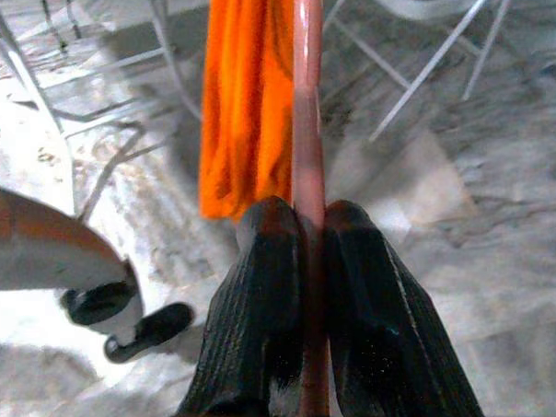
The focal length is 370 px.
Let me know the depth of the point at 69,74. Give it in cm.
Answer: 124.0 cm.
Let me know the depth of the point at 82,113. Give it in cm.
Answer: 114.5 cm.
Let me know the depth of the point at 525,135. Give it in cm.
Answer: 112.2 cm.
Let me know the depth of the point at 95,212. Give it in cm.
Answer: 96.2 cm.
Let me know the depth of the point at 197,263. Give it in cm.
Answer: 89.3 cm.
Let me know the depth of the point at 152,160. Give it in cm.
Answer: 105.5 cm.
